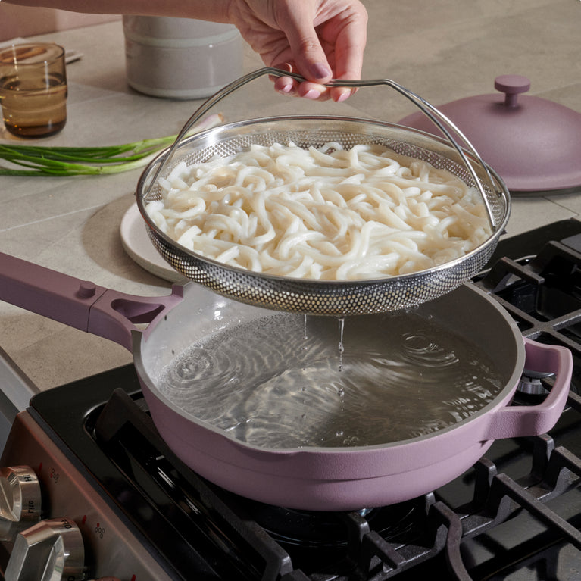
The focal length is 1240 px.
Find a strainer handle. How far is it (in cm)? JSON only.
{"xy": [376, 82], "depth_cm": 79.9}
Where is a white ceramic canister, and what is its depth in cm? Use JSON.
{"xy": [180, 55], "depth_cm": 140.8}
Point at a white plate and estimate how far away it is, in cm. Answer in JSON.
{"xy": [145, 247], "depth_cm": 111.0}
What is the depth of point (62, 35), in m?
1.69
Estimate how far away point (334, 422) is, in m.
0.82
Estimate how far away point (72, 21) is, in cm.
170.3
